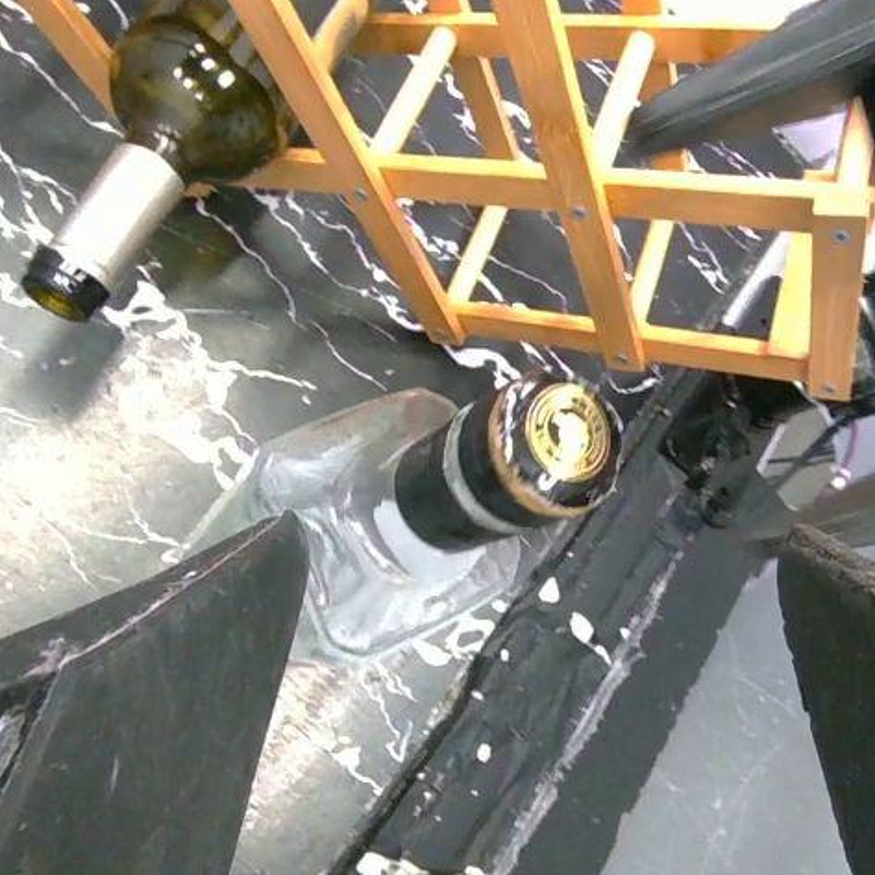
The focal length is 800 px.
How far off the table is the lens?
0.399 metres
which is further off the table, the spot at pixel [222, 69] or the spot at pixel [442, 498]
the spot at pixel [442, 498]
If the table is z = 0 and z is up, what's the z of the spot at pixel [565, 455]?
0.278 metres
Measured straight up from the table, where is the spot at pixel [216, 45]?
0.109 metres
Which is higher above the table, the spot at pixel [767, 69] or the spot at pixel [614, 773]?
the spot at pixel [767, 69]
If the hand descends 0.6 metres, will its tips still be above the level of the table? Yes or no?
no
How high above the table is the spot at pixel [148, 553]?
0.000 metres
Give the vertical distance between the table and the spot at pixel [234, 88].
0.104 metres
